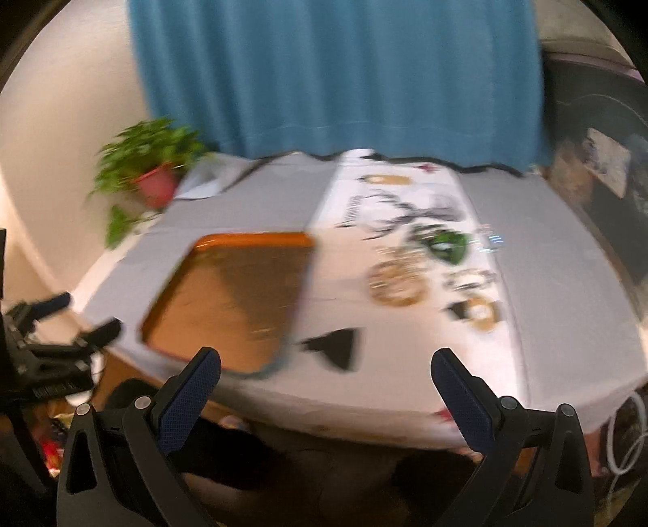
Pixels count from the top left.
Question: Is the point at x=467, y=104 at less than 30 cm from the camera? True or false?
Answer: False

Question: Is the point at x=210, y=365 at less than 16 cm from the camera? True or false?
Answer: True

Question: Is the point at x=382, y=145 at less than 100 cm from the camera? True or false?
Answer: True

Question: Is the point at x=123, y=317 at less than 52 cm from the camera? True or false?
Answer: True

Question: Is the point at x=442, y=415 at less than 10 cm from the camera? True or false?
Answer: False

